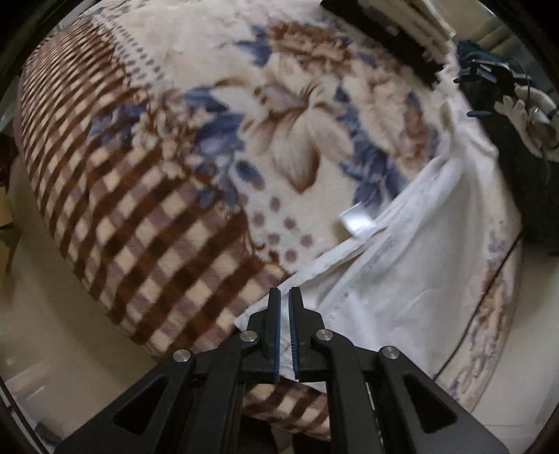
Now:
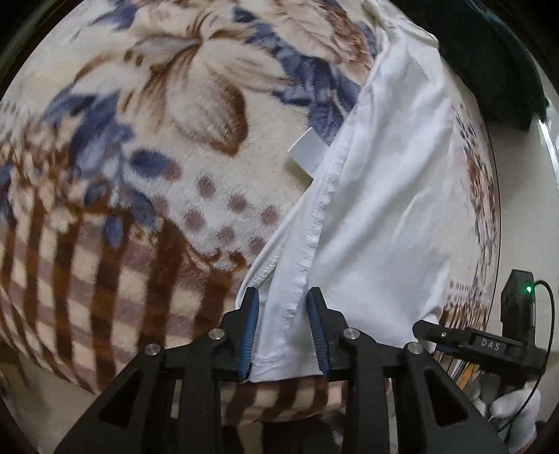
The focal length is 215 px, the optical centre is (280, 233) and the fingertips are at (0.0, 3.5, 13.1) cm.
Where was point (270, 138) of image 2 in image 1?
[327, 193]
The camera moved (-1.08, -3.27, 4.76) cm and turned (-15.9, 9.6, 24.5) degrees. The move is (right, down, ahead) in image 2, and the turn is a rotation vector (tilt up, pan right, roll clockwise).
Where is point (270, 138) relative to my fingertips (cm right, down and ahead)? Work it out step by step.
In image 1: (327, 193)
Lens distortion: too large to triangulate
Depth by eye ≈ 11.7 cm
Right of the camera ≈ -0.6 cm
Down from the camera ≈ -5.6 cm
From the fingertips = (right, down, depth) - fingertips = (-0.6, -5.6, 11.7) - (0.0, 3.5, 13.1) = (-0.6, -9.1, -1.4) cm
Is that point where the fingertips would close? no
